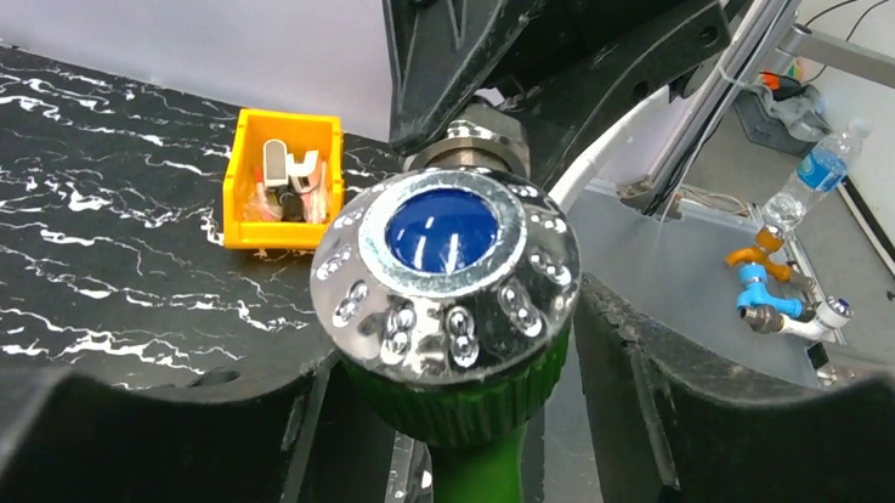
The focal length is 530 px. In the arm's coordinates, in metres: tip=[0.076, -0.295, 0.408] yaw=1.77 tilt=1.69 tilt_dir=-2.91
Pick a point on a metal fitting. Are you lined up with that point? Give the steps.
Metal fitting: at (483, 141)
Going straight down, the gripper lands: below the picture
Gap right in the picture ≈ -0.011 m
Gap up in the picture ≈ 0.023 m
Picture right, in the arm's axes = (cos(yaw), sin(yaw)) = (cos(1.77), sin(1.77)) = (-0.198, 0.980)
Picture up, in the arm's axes = (-sin(yaw), cos(yaw)) = (-0.980, -0.198)
Move = gap right × picture right + gap up × picture up = -0.011 × (-0.198, 0.980) + 0.023 × (-0.980, -0.198) = (-0.020, -0.015) m
Target = tip + move = (0.076, -0.295) + (-0.020, -0.015) = (0.056, -0.310) m
Distance to move = √((-0.020)² + (-0.015)²) = 0.025 m
Lined up (within 0.02 m)? 0.025 ≥ 0.02, so no
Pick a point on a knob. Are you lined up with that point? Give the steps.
Knob: at (445, 266)
Going straight down, the gripper lands: below the picture
Gap right in the picture ≈ -0.020 m
Gap up in the picture ≈ -0.041 m, after correcting for the viewing angle (in raw pixels, the point is above the landing spot)
Picture right, in the arm's axes = (cos(yaw), sin(yaw)) = (cos(1.77), sin(1.77)) = (-0.198, 0.980)
Picture up, in the arm's axes = (-sin(yaw), cos(yaw)) = (-0.980, -0.198)
Move = gap right × picture right + gap up × picture up = -0.020 × (-0.198, 0.980) + (-0.041) × (-0.980, -0.198) = (0.044, -0.011) m
Target = tip + move = (0.076, -0.295) + (0.044, -0.011) = (0.120, -0.306) m
Distance to move = √(0.044² + (-0.011)²) = 0.045 m
Lined up (within 0.02 m)? 0.045 ≥ 0.02, so no
